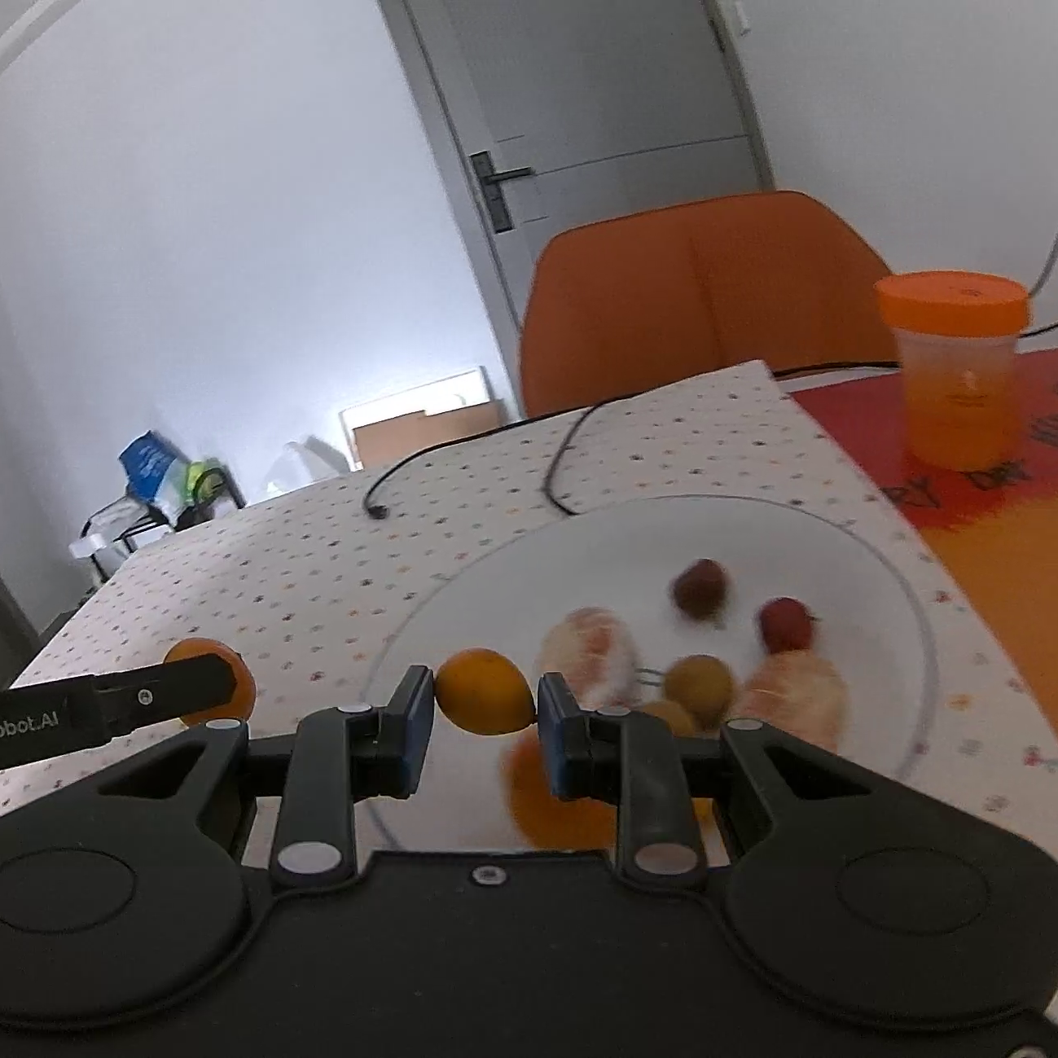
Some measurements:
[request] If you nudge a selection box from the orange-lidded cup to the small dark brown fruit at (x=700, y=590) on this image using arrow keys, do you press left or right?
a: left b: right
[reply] a
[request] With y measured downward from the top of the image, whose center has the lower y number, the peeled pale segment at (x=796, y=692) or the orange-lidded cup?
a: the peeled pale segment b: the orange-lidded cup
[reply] b
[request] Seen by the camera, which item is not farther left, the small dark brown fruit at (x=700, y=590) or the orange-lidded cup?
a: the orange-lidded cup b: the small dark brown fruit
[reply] a
